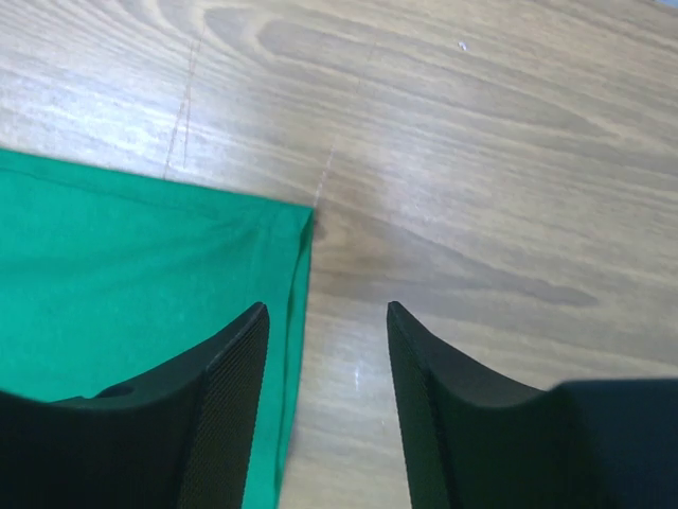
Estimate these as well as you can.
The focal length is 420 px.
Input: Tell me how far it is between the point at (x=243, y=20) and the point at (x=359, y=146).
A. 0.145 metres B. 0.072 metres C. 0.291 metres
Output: B.
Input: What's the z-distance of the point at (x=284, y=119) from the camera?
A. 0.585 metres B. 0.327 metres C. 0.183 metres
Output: C.
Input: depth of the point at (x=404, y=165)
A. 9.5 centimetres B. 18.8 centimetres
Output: B.
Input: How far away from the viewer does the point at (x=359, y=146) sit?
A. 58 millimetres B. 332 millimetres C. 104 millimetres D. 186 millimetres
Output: D.
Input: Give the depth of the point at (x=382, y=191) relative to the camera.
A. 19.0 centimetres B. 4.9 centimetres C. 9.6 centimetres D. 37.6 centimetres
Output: A.
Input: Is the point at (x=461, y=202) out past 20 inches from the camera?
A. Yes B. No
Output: B.
